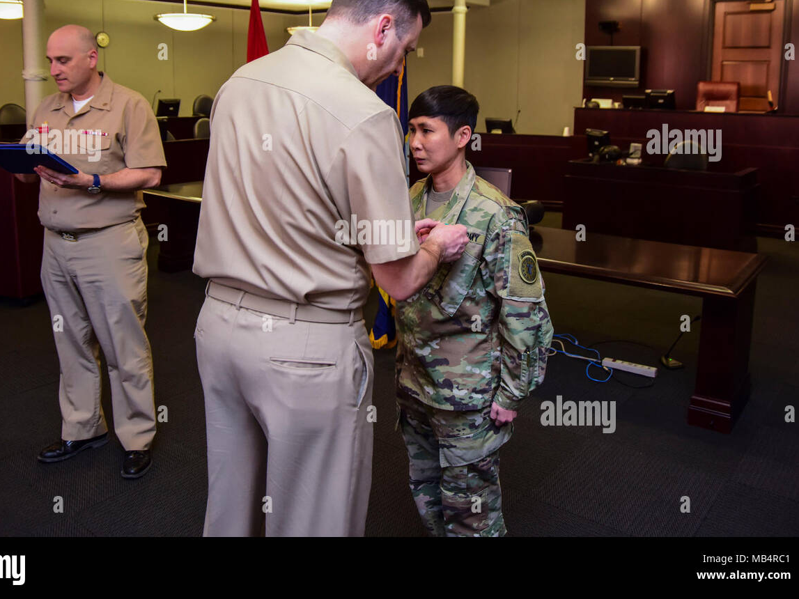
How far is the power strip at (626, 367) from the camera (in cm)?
397.7
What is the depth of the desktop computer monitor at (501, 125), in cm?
1023.4
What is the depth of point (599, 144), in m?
7.57
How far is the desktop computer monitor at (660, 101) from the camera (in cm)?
904.7
